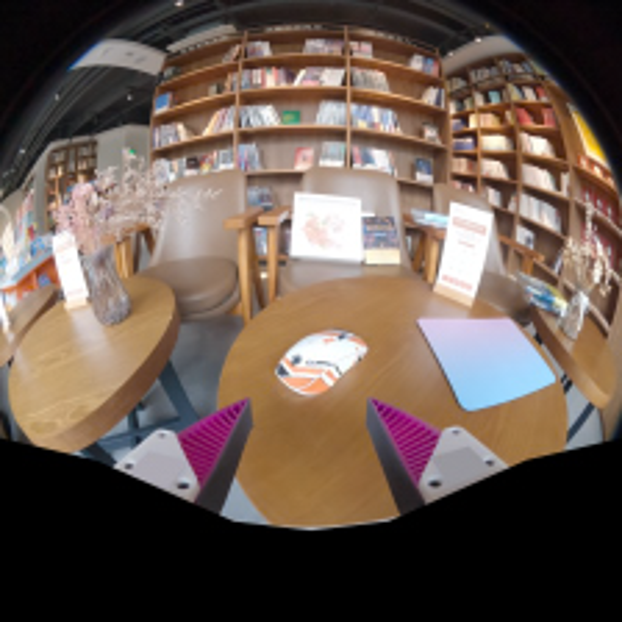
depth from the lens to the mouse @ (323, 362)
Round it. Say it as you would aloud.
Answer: twenty-seven centimetres
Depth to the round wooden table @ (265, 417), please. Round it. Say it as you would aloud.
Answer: twenty-four centimetres
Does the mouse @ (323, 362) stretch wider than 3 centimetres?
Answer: yes
